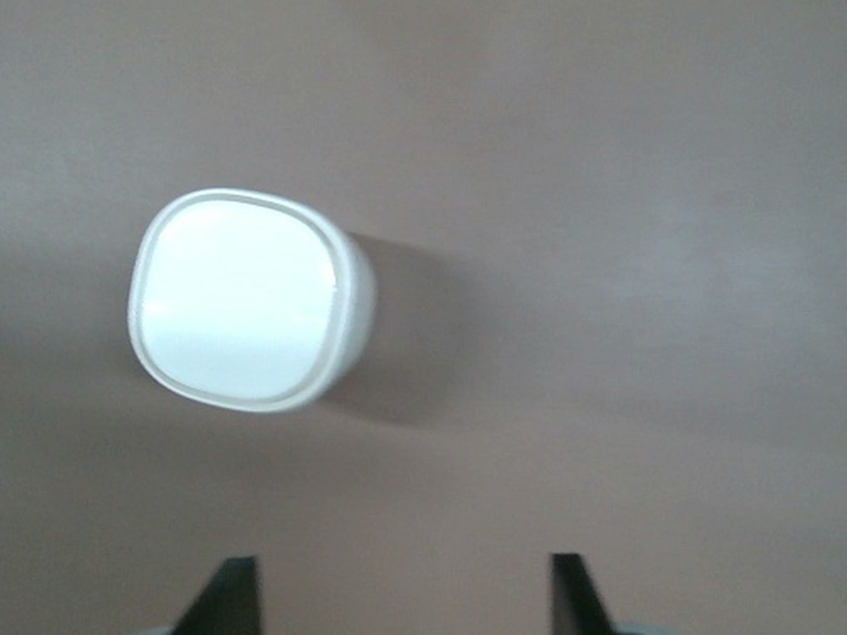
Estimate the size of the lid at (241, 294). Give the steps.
True size ≈ 12.9 cm
Endpoints: (219, 405), (261, 196)
Apparent size = √((261 - 219)² + (405 - 196)²) = 213 px
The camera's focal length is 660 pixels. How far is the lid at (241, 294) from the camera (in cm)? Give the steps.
Depth = focal length × true size / apparent size = 660 × 12.9 / 213 = 40.0 cm
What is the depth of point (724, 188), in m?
0.491
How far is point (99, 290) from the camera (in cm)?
51.9
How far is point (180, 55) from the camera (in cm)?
50.1
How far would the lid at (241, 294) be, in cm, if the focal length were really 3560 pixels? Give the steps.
Depth = focal length × true size / apparent size = 3560 × 12.9 / 213 = 215.6 cm
